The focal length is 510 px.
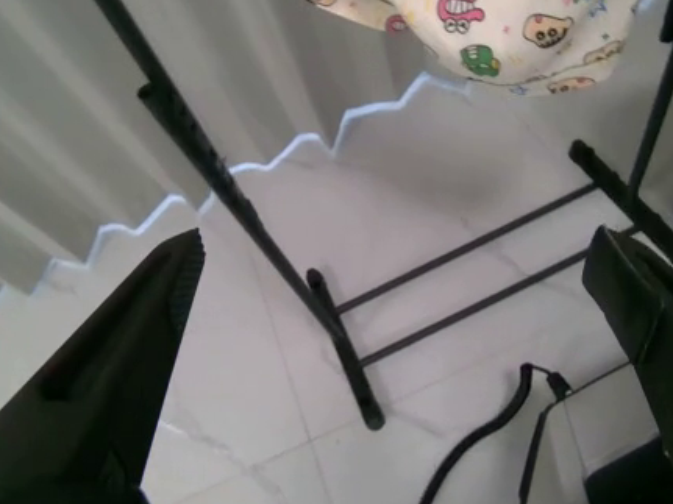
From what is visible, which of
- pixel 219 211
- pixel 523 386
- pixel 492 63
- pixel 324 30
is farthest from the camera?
pixel 219 211

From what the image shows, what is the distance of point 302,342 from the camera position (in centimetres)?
117.6

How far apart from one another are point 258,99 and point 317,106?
6.30 inches

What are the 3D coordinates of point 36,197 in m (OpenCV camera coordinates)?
(-0.766, -0.140, 1.313)

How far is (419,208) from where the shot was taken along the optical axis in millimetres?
1279

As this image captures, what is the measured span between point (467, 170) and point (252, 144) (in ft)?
1.98

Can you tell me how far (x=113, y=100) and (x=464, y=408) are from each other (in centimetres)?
105.3

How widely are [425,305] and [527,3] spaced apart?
71.8cm

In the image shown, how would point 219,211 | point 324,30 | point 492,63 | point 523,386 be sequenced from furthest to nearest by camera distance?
point 219,211 → point 324,30 → point 523,386 → point 492,63

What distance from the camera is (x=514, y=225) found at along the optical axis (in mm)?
1173

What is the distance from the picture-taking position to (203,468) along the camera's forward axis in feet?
3.55

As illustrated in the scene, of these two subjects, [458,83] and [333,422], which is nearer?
[333,422]

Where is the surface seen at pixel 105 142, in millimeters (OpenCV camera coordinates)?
(-579, -275, 1289)

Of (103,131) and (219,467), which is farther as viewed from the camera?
(103,131)

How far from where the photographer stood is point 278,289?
126.6 centimetres

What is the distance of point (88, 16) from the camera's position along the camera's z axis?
1.06 metres

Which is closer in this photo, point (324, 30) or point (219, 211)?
point (324, 30)

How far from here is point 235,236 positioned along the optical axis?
1390 millimetres

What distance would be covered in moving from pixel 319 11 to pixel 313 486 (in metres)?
1.07

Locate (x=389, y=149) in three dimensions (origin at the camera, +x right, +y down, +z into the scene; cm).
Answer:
(15.0, -28.6, 140.8)

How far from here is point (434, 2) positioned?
1.902 ft

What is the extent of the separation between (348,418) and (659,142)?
97.1 centimetres

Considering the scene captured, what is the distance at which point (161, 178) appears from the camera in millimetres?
1426
